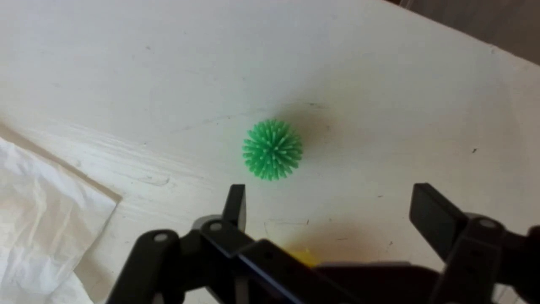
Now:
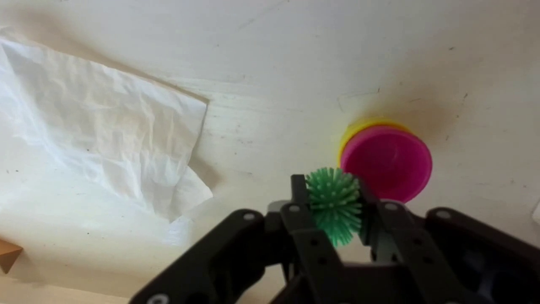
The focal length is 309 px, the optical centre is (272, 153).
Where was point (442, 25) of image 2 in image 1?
[373, 173]
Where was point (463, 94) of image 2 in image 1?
[388, 241]
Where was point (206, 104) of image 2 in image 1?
[117, 202]
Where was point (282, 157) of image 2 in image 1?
hidden
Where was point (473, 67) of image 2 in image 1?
[399, 218]
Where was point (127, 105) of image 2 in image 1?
[15, 187]
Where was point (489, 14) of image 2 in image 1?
[415, 173]
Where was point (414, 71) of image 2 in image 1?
[344, 210]
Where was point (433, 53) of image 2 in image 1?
[363, 197]
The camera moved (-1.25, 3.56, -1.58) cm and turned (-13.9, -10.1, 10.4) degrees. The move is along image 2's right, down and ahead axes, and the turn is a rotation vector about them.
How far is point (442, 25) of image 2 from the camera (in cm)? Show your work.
Match in image 1: (373, 173)
Lens distortion: small
Corrected for the turn = (373, 173) rotated by (13.9, 10.1, -10.4) degrees = (436, 70)
Parallax in y = 70 − 25 = 45 px
Pixels from centre = 70 − 153 = -83 px
Depth = (focal length × move down − pixels from centre × move ahead) ÷ parallax = (309 × 3.56 − (-83) × (-1.58)) ÷ 45 = (1100.04 − 131.14) ÷ 45 = 968.9 ÷ 45 = 21.5 cm
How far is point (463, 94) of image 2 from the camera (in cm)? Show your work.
Match in image 1: (388, 241)
Lens distortion: small
Corrected for the turn = (388, 241) rotated by (13.9, 10.1, -10.4) degrees = (459, 140)
Parallax in y = 140 − 94 = 46 px
Pixels from centre = 140 − 153 = -13 px
Depth = (focal length × move down − pixels from centre × move ahead) ÷ parallax = (309 × 3.56 − (-13) × (-1.58)) ÷ 46 = (1100.04 − 20.54) ÷ 46 = 1079.5 ÷ 46 = 23.5 cm
